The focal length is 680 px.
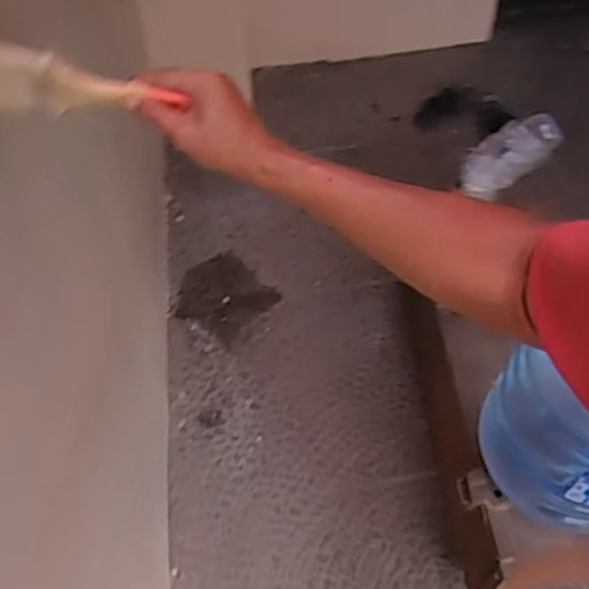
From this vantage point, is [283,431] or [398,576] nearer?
[398,576]

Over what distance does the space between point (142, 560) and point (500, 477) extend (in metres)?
0.741

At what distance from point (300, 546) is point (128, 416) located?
18.76 inches

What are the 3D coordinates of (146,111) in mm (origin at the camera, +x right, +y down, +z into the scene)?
(-124, -154, 559)

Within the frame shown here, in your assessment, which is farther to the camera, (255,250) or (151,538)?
(255,250)

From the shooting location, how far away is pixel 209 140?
21.74 inches

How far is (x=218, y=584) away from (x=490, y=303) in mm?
1072

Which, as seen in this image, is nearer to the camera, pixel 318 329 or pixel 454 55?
pixel 318 329

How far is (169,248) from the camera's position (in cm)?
181.5

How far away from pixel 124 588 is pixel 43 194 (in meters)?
0.810

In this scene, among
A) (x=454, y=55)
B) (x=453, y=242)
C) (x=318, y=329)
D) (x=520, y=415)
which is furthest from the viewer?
(x=454, y=55)

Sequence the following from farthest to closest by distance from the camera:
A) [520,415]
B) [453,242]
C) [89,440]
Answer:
1. [89,440]
2. [520,415]
3. [453,242]

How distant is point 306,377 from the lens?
1578 millimetres

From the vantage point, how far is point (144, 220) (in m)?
1.696

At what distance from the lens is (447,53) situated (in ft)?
7.279

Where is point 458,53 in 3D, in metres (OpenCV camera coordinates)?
(0.558, -0.818, 2.245)

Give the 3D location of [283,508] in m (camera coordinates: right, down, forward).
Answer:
(-0.022, 0.438, 1.424)

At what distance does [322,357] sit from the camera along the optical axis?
1608mm

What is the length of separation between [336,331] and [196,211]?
1.720ft

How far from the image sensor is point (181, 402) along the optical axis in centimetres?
155.0

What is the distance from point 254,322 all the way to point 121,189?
1.485ft

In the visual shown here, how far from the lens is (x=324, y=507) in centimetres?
141.2

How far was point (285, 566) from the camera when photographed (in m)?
1.361
